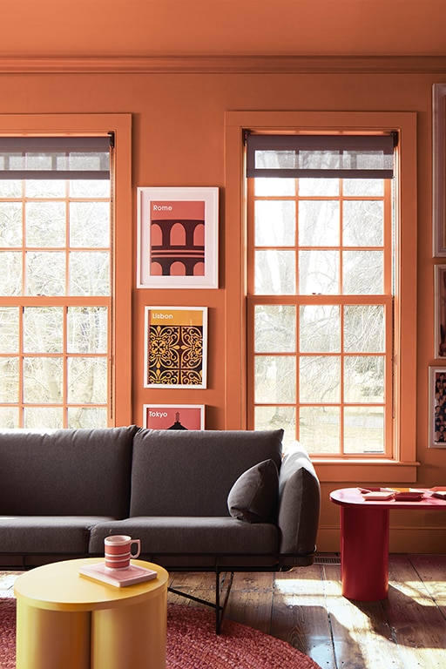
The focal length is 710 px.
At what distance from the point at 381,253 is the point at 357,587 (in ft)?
7.69

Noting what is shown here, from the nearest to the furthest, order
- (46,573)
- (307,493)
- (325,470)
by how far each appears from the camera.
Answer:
(46,573) < (307,493) < (325,470)

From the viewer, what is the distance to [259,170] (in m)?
5.02

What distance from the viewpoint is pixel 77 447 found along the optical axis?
430 centimetres

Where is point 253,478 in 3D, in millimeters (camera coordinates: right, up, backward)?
(157, -754, -3695)

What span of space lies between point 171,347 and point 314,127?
1.85 metres

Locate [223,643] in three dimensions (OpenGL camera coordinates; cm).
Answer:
(0, -145, -332)

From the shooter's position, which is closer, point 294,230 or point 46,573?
point 46,573

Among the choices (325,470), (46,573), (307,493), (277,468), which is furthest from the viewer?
(325,470)

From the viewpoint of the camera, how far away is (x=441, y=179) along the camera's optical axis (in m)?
4.97

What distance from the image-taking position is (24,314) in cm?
514

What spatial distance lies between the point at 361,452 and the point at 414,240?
155 cm

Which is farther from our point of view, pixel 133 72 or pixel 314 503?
pixel 133 72

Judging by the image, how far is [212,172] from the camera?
501 cm

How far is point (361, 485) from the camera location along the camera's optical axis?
496cm

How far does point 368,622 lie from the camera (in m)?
3.62

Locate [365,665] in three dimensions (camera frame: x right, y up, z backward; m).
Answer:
(0.63, -1.45, -3.10)

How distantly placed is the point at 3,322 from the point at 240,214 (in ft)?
6.23

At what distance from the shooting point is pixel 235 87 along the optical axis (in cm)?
502

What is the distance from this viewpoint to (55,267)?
5.15 m

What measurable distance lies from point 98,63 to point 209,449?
282 cm

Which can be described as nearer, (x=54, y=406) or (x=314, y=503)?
(x=314, y=503)

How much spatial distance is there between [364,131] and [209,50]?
1227 mm
